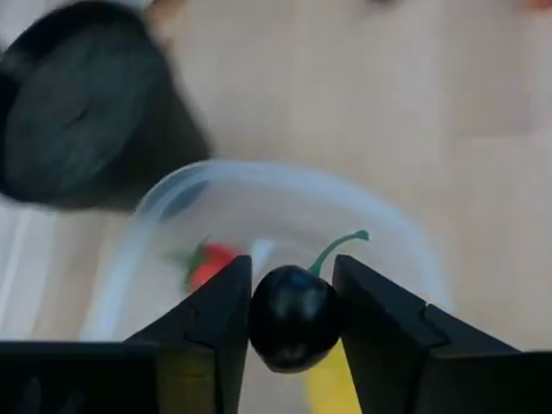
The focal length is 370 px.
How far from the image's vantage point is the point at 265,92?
0.905ft

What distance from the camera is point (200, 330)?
6.3cm

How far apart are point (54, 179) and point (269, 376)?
159mm

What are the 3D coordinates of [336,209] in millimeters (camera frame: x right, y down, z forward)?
(37, 2, 232)

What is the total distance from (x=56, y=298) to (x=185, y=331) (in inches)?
10.48

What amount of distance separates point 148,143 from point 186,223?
91 millimetres

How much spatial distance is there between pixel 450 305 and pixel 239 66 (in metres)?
0.22

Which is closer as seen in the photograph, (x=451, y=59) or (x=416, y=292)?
(x=416, y=292)

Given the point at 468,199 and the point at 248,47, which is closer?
the point at 468,199

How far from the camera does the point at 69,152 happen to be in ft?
0.62

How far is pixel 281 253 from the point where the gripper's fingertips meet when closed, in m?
0.12

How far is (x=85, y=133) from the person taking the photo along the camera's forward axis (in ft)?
0.62

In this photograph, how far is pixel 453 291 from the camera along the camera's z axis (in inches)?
7.85

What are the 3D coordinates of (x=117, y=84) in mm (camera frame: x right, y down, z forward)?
(-85, -66, 195)

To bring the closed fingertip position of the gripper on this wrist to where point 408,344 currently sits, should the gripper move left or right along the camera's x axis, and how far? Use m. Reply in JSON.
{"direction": "right", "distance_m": 0.018}

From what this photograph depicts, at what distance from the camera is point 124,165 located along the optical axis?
17.4 cm

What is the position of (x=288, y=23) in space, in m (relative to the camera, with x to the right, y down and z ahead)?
(0.009, -0.142, 0.290)

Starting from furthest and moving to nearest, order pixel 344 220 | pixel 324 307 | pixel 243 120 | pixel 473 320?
pixel 243 120 > pixel 344 220 > pixel 473 320 > pixel 324 307

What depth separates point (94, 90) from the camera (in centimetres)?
19.9

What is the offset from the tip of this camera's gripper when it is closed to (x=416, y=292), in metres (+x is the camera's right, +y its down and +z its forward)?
(0.071, 0.026, 0.095)

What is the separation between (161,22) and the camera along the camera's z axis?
0.33 meters

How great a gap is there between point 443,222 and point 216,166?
15.0 centimetres

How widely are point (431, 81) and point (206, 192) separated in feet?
0.54

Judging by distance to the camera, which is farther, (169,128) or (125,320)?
(125,320)

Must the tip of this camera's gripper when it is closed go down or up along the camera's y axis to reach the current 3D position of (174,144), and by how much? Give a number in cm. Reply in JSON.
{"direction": "up", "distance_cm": 5.5}

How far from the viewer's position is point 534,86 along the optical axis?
0.721 feet

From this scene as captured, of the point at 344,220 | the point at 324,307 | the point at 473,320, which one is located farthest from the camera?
the point at 344,220
